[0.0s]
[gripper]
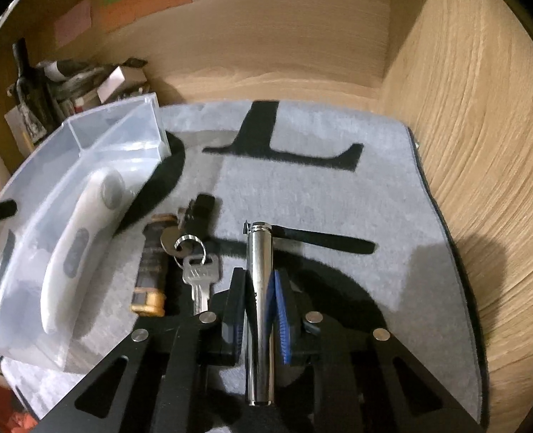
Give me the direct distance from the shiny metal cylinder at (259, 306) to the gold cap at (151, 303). about 6.5cm
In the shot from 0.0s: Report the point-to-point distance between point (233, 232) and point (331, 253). about 7.1cm
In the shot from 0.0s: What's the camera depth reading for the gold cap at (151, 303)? about 11.0cm
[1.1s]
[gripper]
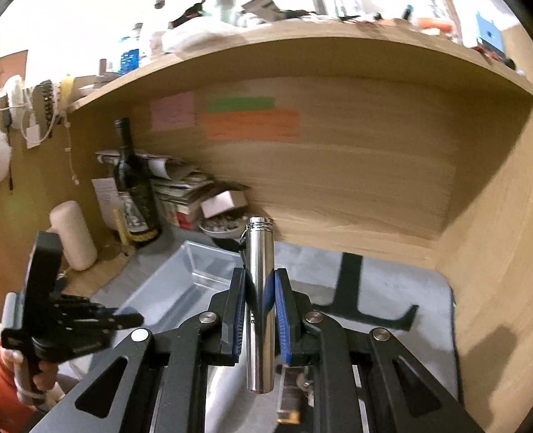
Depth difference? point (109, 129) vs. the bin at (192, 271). about 8.3cm
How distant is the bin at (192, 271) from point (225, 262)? about 7.3cm
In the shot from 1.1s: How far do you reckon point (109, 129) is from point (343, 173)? about 56.5cm
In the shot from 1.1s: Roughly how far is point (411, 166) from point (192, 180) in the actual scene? about 42.8cm
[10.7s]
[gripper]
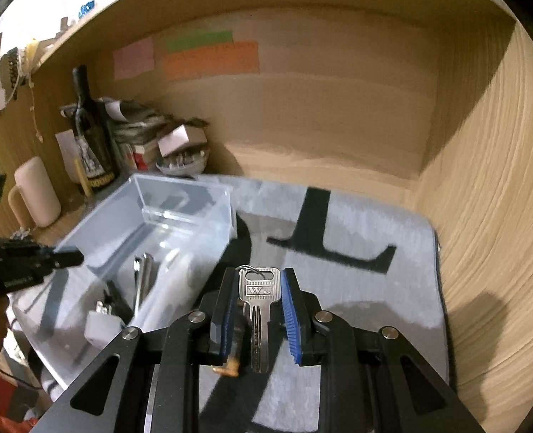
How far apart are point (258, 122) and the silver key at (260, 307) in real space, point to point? about 35.1cm
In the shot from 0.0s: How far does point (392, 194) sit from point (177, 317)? about 19.9cm
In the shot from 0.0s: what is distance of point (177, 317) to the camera about 11.2cm
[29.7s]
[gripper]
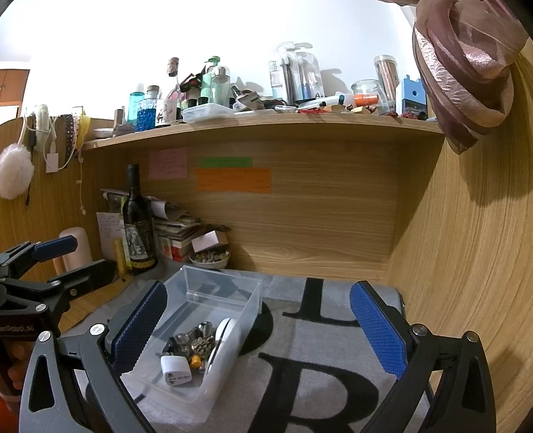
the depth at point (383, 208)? about 47.3cm
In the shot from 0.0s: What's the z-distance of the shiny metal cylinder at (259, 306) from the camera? about 10.5cm
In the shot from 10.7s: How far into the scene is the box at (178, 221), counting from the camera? about 29.9cm
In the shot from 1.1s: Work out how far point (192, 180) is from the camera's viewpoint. about 43.2cm
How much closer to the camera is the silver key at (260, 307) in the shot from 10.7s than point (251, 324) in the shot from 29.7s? 22.8cm
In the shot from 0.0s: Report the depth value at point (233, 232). about 15.7cm
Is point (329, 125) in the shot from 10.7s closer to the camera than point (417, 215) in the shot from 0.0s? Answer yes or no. no
